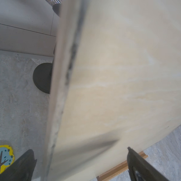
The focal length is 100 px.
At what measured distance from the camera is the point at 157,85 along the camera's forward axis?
6.7 cm

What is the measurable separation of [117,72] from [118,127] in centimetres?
5.6

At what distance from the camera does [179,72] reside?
7.0 cm

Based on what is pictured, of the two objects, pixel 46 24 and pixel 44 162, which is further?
pixel 46 24

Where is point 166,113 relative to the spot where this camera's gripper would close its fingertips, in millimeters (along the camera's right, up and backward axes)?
(98, 28, -36)

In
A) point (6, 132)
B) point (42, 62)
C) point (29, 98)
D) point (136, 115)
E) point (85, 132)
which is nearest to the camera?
point (85, 132)

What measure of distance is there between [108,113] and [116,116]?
10 millimetres

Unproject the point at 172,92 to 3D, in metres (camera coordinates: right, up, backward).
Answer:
(0.068, -0.002, -0.090)

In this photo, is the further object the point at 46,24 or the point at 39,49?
the point at 39,49

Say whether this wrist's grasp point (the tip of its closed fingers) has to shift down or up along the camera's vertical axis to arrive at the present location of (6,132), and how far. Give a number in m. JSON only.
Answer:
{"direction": "down", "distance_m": 0.041}

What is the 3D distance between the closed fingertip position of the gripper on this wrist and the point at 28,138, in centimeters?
21.7

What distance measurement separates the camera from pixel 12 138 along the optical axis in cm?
22.2

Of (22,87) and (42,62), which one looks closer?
(22,87)

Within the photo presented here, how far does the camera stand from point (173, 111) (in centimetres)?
14.1

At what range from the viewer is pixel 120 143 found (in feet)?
0.413

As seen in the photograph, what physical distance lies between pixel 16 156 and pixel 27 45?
322 millimetres

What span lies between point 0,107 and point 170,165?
0.656m

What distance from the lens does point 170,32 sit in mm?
45

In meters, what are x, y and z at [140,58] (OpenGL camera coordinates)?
(0.020, 0.012, -0.045)

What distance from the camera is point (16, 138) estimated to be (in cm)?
22.6

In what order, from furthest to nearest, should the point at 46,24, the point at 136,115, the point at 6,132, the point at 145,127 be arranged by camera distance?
1. the point at 46,24
2. the point at 6,132
3. the point at 145,127
4. the point at 136,115

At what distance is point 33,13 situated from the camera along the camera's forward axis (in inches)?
11.01

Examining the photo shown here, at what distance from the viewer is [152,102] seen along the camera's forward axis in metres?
0.083

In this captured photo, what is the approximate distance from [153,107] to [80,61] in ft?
0.280

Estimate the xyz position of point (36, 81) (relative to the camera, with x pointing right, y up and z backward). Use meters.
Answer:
(-0.174, 0.025, -0.307)

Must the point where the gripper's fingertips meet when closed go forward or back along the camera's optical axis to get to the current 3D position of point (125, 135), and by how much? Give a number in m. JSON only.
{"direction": "forward", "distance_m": 0.018}
